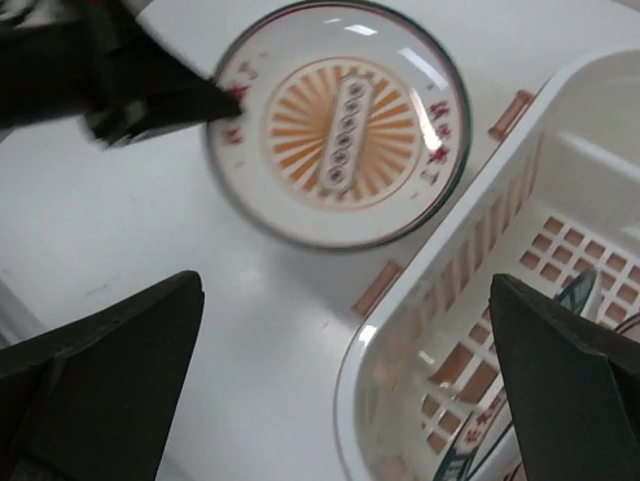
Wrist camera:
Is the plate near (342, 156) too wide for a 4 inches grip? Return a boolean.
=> True
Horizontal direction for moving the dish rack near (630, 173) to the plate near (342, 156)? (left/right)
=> Left.
